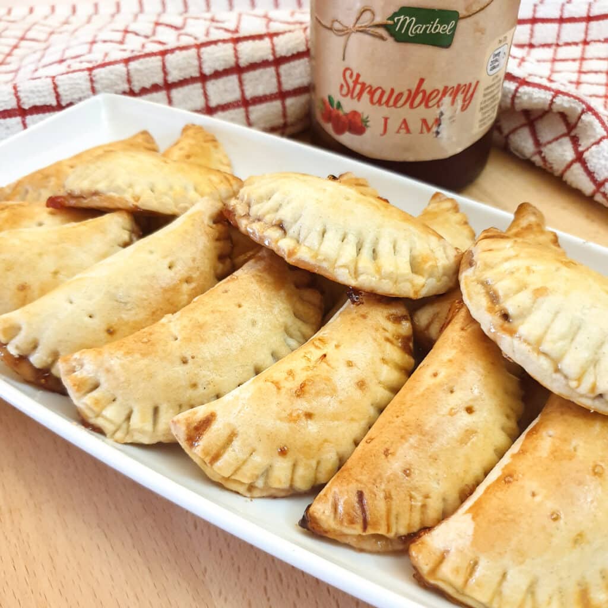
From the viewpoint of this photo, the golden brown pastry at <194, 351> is 30.5 cm away.
